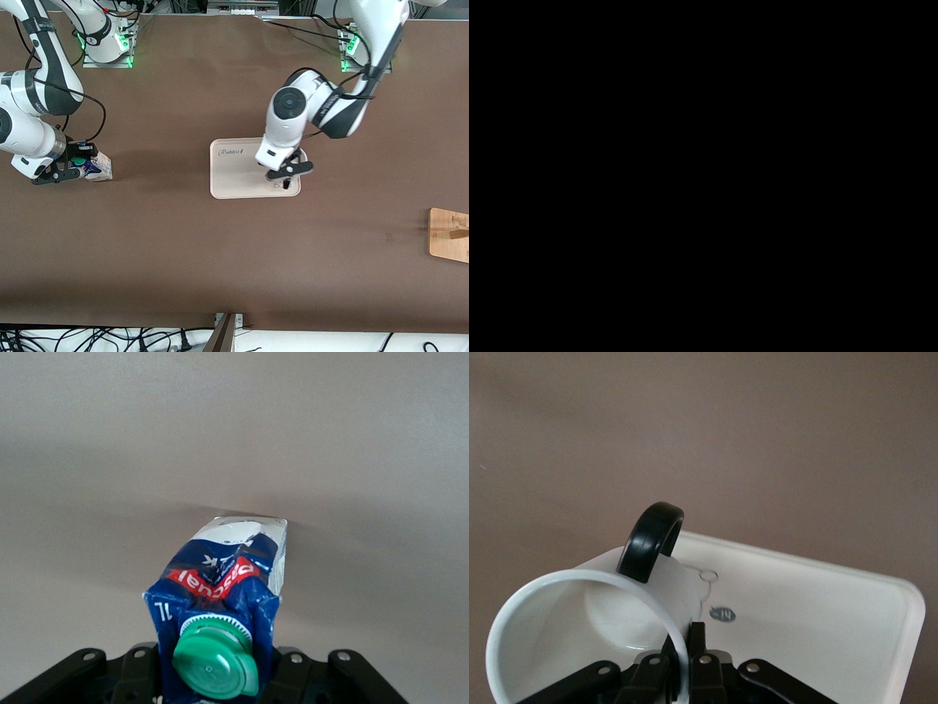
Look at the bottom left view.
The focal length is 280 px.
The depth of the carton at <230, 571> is 13 centimetres.
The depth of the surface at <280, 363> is 25 centimetres.
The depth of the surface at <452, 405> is 25 centimetres.
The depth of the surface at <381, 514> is 29 centimetres.
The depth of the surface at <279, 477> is 28 centimetres.
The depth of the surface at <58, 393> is 26 centimetres.
